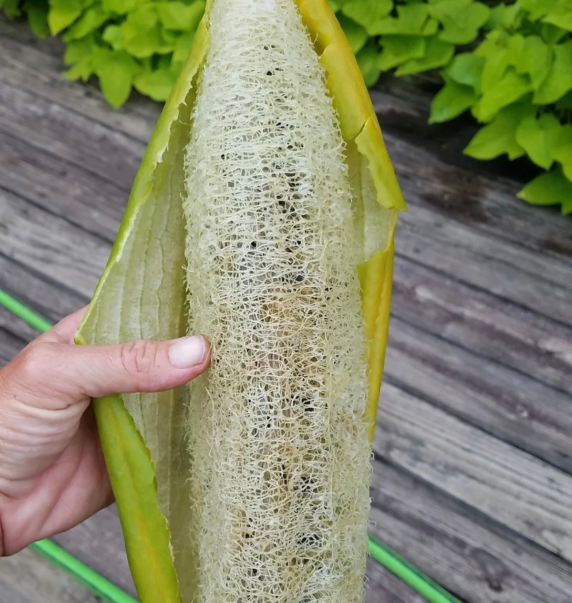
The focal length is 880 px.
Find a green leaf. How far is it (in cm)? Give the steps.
Position in the image: (501, 134)
Opposite edges: (475, 158), (531, 105)
Apparent size = √((531 - 475)² + (158 - 105)²) = 77 px
Real size ≈ 6.5 cm
Depth = focal length × real size / apparent size = 880 × 6.5 / 77 = 74.3 cm
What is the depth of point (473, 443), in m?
0.686
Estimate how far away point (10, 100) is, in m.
0.941
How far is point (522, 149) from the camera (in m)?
0.734
